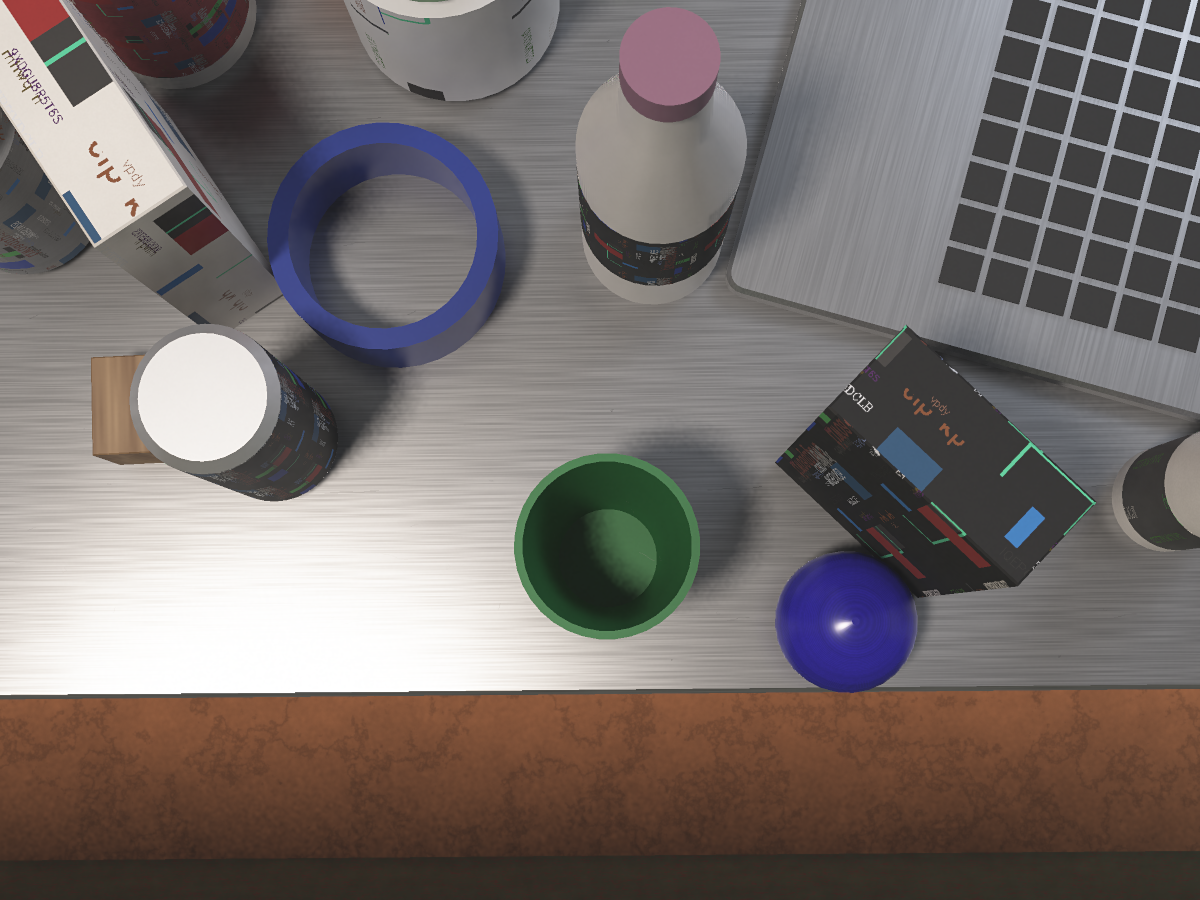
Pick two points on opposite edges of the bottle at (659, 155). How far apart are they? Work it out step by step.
True span ≈ 5.8 cm
Opposite edges: (576, 155), (745, 155)
Span in pixels = 745 − 576 = 169 px
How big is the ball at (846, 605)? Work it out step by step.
True span ≈ 5.5 cm
Opposite edges: (846, 551), (846, 692)
Span in pixels = 692 − 551 = 141 px
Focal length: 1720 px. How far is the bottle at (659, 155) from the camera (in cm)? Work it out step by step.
Depth = focal length × true span ÷ span in pixels = 1720 × 5.8 ÷ 169 = 59.0 cm
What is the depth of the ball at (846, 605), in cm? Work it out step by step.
Depth = focal length × true span ÷ span in pixels = 1720 × 5.5 ÷ 141 = 67.1 cm
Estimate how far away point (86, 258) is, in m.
0.74
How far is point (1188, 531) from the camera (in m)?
0.65
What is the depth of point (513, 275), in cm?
73.6
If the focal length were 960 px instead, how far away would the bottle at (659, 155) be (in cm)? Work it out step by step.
Depth = focal length × true span ÷ span in pixels = 960 × 5.8 ÷ 169 = 32.9 cm
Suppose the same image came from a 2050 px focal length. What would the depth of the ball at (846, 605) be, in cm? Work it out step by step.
Depth = focal length × true span ÷ span in pixels = 2050 × 5.5 ÷ 141 = 80.0 cm
